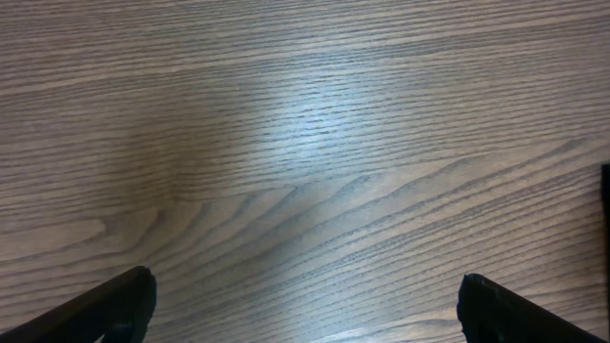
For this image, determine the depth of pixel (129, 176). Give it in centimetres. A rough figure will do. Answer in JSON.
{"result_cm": 21}
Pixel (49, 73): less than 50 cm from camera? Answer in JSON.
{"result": true}
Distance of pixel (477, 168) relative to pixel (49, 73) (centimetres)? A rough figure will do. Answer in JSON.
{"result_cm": 31}
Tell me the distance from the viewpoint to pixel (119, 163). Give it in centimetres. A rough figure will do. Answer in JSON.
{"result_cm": 21}
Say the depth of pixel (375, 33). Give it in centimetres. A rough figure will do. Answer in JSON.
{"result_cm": 23}
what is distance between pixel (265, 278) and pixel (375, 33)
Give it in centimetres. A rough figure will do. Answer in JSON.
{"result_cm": 19}
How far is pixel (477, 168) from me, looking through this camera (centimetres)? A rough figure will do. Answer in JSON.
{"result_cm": 25}
